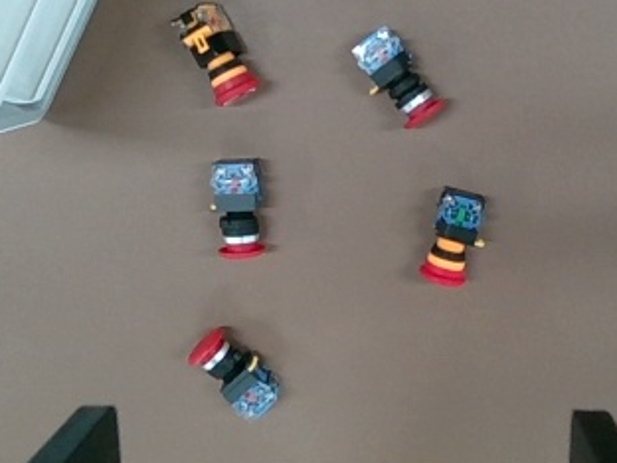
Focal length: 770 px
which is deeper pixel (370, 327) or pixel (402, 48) pixel (370, 327)
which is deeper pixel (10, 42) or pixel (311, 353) pixel (311, 353)
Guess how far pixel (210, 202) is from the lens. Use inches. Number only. 25.6
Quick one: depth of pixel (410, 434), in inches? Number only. 27.0
